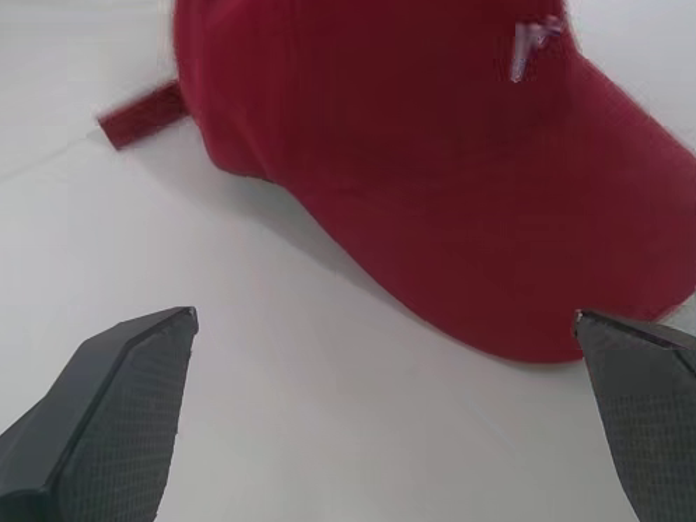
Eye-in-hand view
(1) How much distance separates the camera from pixel (132, 412)?
Solution: I'd estimate 7.1 centimetres.
(2) depth check: pixel (153, 178) vs pixel (507, 41), which is farther
Solution: Pixel (153, 178) is the more distant one.
(3) Quick one: depth of pixel (593, 361)?
Solution: Close to 9.9 centimetres.
(4) Based on this photo, what's the distance between pixel (167, 349) and pixel (132, 412)?
Solution: Roughly 1.7 centimetres in a straight line.
(5) Is it pixel (112, 487) or pixel (636, 329) that's farther from the camera?
Solution: Pixel (636, 329) is further.
(6) Depth to pixel (167, 349), please.
Solution: Roughly 8.7 centimetres from the viewpoint.
(7) Any idea how far pixel (593, 361) is from pixel (153, 178)?
Solution: Straight line: 21.0 centimetres.
(8) Tell me the distance between pixel (112, 487) and pixel (507, 41).
Solution: It comes to 18.8 centimetres.
